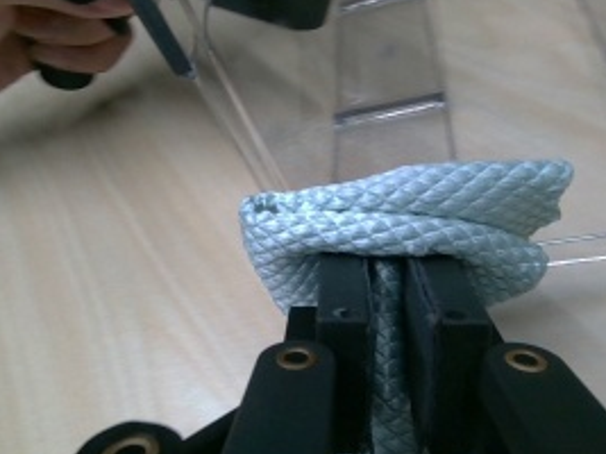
The direct distance between the folded pale-blue cloth at pixel (407, 232) and the spot at pixel (323, 209) works out to 1.6 centimeters.
The z-distance from the camera to the folded pale-blue cloth at pixel (407, 232) is 8.8 centimeters.
The spot at pixel (493, 135) is at a depth of 16.6 centimeters.
The camera sees the spot at pixel (60, 364) at a depth of 16.5 centimeters.
Straight-line distance, the spot at pixel (337, 26) to the spot at pixel (284, 359): 20.3 centimeters.
The spot at pixel (323, 209) has a depth from the camera of 9.3 centimeters.
From the lens, the spot at pixel (216, 105) is about 22.6 centimeters away.
